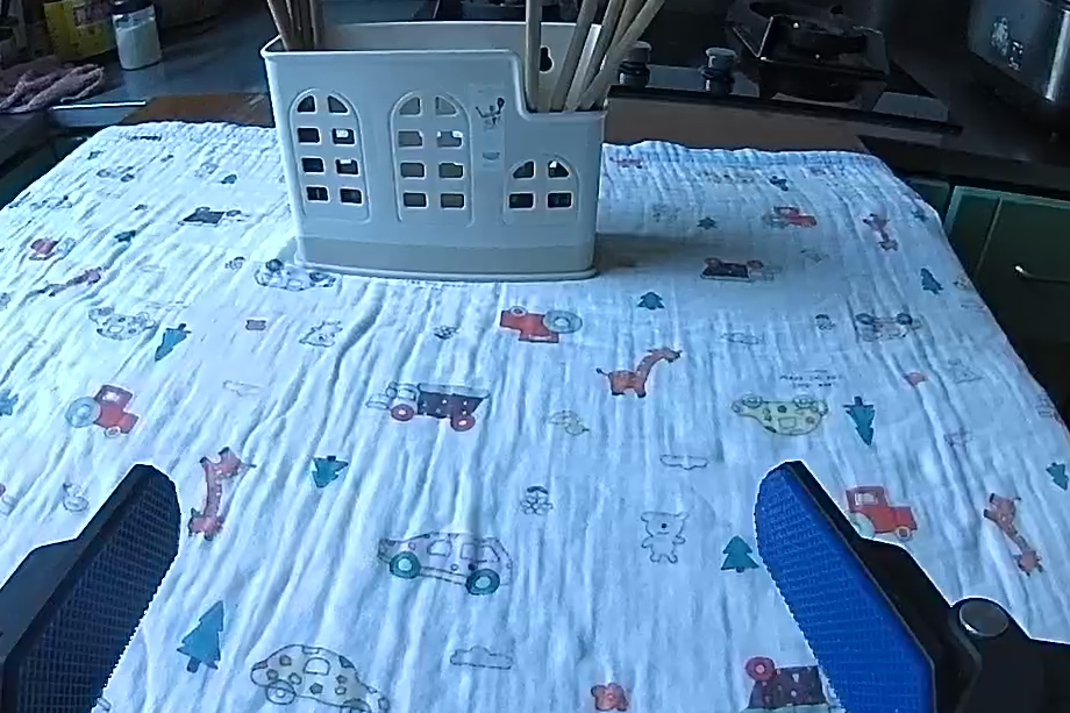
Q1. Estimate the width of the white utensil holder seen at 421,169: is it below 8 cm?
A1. No.

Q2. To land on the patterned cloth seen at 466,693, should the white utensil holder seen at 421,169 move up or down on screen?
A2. Down.

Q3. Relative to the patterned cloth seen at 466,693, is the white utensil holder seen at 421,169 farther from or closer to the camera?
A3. Farther.

